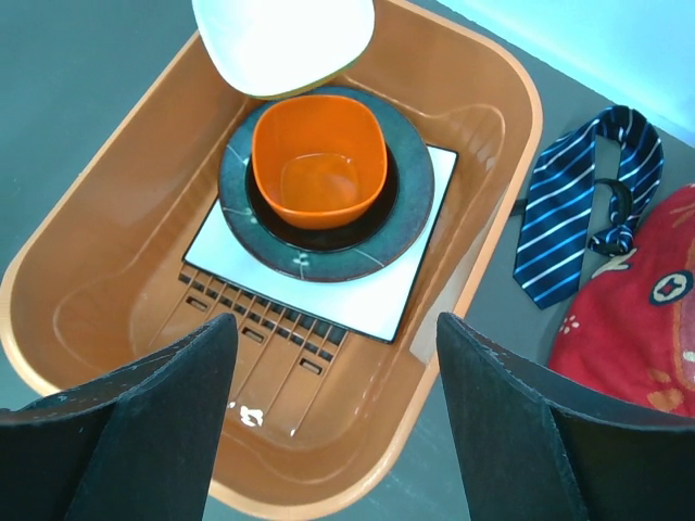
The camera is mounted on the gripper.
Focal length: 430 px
In this image, the depth of the spot at pixel 333,435 is roughly 0.386 m.
In this image, the depth of the spot at pixel 624,339 is roughly 0.375 m.
In this image, the depth of the spot at pixel 51,266 is roughly 0.293 m.
In this image, the depth of the spot at pixel 140,339 is roughly 0.399 m.
